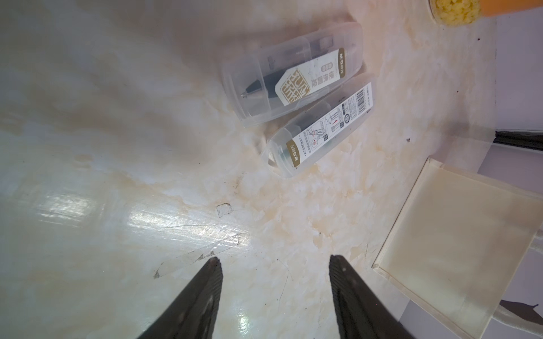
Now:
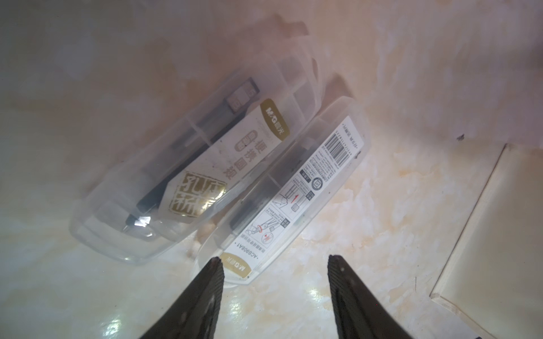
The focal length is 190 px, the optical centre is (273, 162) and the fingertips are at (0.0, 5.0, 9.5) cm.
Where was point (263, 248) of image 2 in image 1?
[310, 149]
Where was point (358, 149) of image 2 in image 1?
[369, 106]
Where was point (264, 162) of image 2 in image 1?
[328, 87]
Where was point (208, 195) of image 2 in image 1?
[300, 90]
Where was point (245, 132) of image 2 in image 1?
[328, 61]
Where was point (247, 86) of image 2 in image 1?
[329, 39]
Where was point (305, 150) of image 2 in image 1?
[346, 93]
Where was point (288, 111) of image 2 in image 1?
[347, 62]
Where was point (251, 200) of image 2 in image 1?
[310, 114]
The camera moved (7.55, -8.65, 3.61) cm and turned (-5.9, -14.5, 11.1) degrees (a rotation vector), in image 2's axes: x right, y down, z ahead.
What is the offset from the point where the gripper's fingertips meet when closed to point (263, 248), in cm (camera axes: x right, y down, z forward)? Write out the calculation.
Same point in image 1: (310, 149)
Lens distortion: small
Without the rotation = (310, 149) rotated by (5.9, 14.5, -11.1) degrees = (359, 115)
Parallax in y = 115 − 248 = -133 px
Pixels from centre = 115 − 162 = -47 px
Depth = (focal length × move down − pixels from centre × move ahead) / parallax = (190 × (-8.65) − (-47) × 3.61) / (-133) = (-1643.5 − (-169.67)) / (-133) = -1473.83 / (-133) = 11.1 cm
Right of the camera ≈ -0.6 cm
Down from the camera ≈ 4.7 cm
From the fingertips = (right, down, depth) − fingertips = (-0.6, 4.7, 11.1) − (0.0, 5.0, 9.5) = (-0.6, -0.3, 1.6) cm
Is that point where the fingertips would close? no
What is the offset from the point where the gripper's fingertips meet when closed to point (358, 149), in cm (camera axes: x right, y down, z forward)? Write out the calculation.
Same point in image 1: (369, 106)
Lens distortion: small
Without the rotation = (369, 106) rotated by (5.9, 14.5, -11.1) degrees = (427, 44)
Parallax in y = 44 − 149 = -105 px
Pixels from centre = 44 − 162 = -118 px
Depth = (focal length × move down − pixels from centre × move ahead) / parallax = (190 × (-8.65) − (-118) × 3.61) / (-105) = (-1643.5 − (-425.98)) / (-105) = -1217.52 / (-105) = 11.6 cm
Right of the camera = (x − centre x) × depth / focal length = (358 − 273) × 11.6 / 190 = 5.2 cm
Down from the camera = (y − centre y) × depth / focal length = (149 − 162) × 11.6 / 190 = -0.8 cm
From the fingertips = (right, down, depth) − fingertips = (5.2, -0.8, 11.6) − (0.0, 5.0, 9.5) = (5.2, -5.8, 2.1) cm
Is that point where the fingertips would close? no
